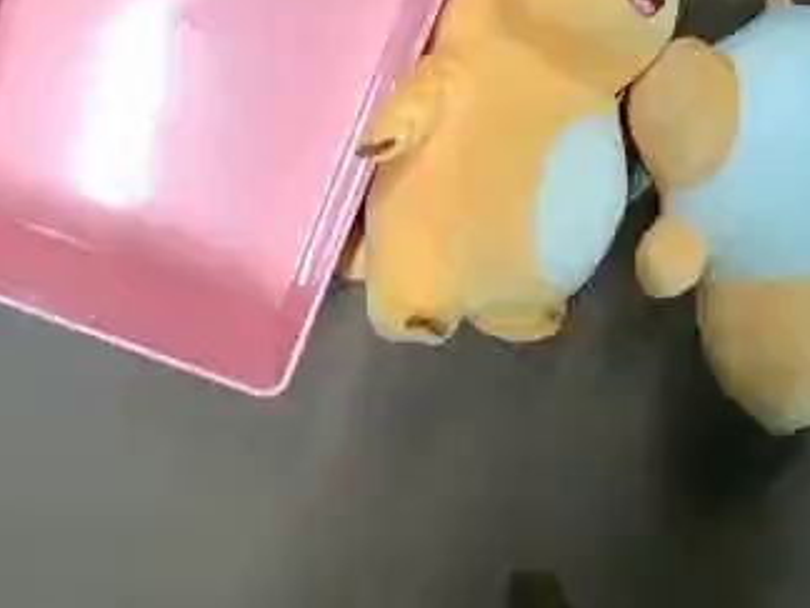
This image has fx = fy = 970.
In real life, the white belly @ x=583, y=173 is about 80 mm long.
